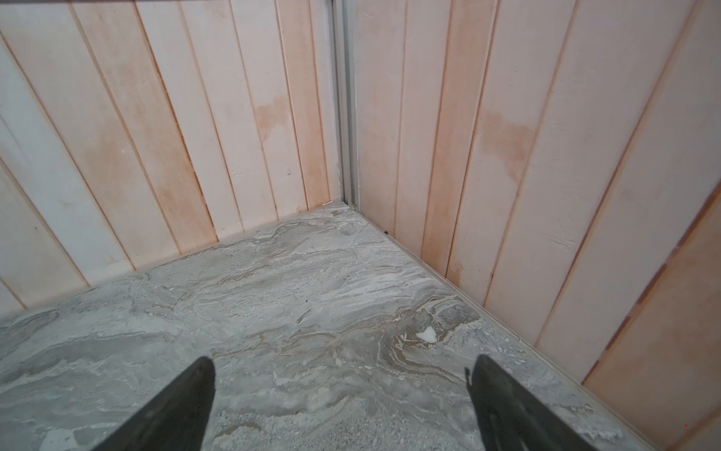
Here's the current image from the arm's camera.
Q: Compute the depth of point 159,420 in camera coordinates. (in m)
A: about 0.064 m
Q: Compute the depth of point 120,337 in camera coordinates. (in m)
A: about 0.303 m
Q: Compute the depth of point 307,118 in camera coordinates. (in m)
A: about 0.484 m
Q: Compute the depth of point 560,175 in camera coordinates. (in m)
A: about 0.259 m
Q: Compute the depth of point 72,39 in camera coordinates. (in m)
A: about 0.292 m
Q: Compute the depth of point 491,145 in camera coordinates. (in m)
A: about 0.305 m
